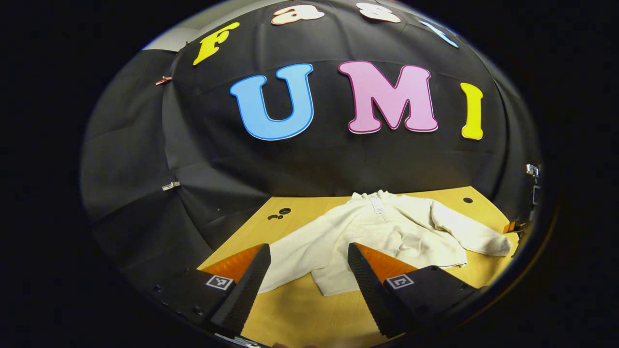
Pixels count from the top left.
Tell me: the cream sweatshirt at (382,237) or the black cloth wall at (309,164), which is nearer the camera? cream sweatshirt
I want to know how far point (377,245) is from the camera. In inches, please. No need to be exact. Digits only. 15
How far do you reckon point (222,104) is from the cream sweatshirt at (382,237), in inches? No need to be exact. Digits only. 33
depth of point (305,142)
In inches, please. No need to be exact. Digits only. 22
